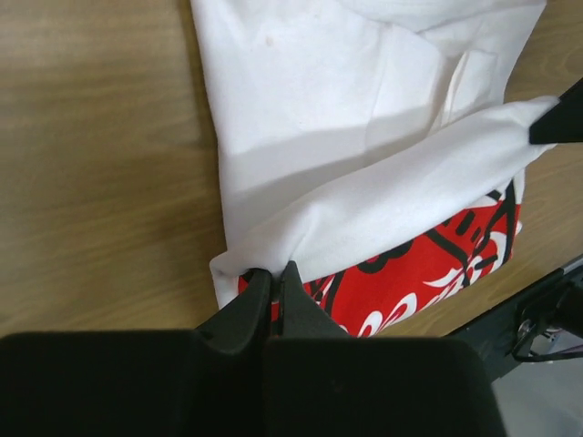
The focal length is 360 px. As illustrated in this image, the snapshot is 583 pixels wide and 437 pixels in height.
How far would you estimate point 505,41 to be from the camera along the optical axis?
261 mm

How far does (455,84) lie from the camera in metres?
0.245

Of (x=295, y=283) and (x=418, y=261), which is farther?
(x=418, y=261)

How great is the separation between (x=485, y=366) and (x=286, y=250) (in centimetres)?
43.0

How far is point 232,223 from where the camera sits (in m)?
0.198

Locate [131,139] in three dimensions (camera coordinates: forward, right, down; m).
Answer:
(0.168, -0.077, -0.039)

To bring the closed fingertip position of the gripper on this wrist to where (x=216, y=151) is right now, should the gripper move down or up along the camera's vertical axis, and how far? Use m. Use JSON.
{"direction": "up", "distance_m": 0.057}

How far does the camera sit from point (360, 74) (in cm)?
21.1

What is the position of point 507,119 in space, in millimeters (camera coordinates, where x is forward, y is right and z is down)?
(235, 142, -69)

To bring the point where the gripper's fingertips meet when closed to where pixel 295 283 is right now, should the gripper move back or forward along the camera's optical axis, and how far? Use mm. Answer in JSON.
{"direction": "back", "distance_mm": 36}

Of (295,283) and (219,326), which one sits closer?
(219,326)

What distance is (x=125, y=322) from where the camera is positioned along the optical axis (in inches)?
7.67

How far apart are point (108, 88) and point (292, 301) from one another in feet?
0.424

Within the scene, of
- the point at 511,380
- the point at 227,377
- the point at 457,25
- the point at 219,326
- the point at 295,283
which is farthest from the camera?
the point at 511,380

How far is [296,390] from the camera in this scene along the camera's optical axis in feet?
0.100

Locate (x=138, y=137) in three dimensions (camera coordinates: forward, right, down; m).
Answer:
(0.169, -0.074, -0.041)

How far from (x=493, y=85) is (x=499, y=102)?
0.016 metres

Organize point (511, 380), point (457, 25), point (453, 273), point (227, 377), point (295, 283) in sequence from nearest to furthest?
point (227, 377)
point (295, 283)
point (457, 25)
point (453, 273)
point (511, 380)

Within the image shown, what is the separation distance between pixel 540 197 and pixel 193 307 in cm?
38.4

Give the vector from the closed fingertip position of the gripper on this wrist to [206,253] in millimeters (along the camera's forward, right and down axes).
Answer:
(57, -44, -1)

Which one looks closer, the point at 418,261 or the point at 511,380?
the point at 418,261

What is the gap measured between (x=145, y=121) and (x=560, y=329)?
56.8cm

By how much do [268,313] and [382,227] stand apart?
0.100 m

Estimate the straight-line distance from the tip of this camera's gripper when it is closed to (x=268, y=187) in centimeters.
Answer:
6.5

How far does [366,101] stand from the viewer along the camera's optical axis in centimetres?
21.9

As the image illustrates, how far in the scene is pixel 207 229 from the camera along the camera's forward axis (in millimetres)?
202

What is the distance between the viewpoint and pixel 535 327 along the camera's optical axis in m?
0.475
